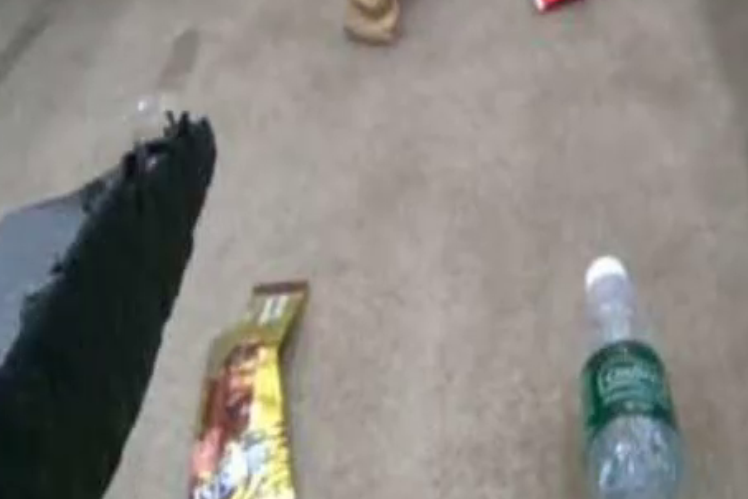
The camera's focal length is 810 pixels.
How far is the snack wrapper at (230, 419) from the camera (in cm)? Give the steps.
Actual size ≈ 7.2 cm
Opposite edges: (198, 418), (289, 423)
Size in the image = sqrt((289 - 198)^2 + (423 - 418)^2) = 91 px
Depth = focal length * actual size / size in the image = 810 * 7.2 / 91 = 64.1 cm
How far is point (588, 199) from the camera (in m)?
0.739
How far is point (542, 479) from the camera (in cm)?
54.6
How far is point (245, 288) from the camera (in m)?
0.731
